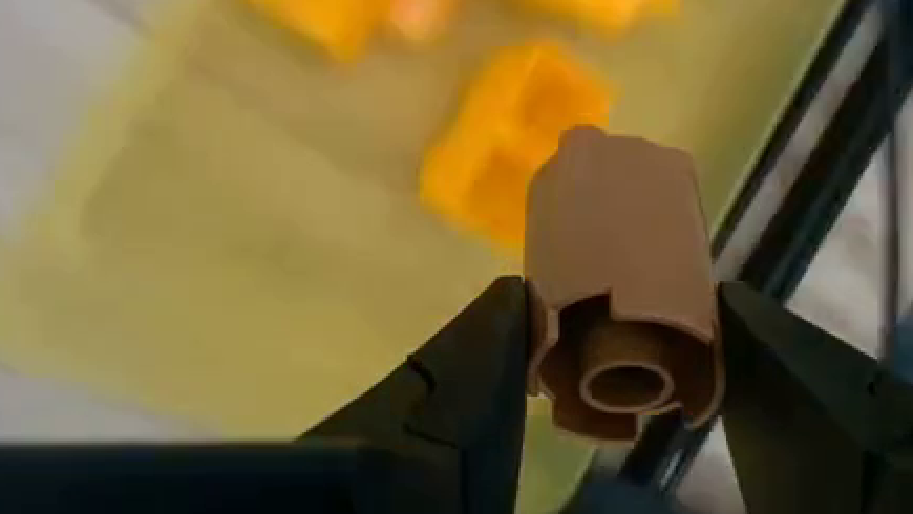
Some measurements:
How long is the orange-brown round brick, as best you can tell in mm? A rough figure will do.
Approx. 49 mm

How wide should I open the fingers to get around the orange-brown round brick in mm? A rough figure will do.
Approx. 27 mm

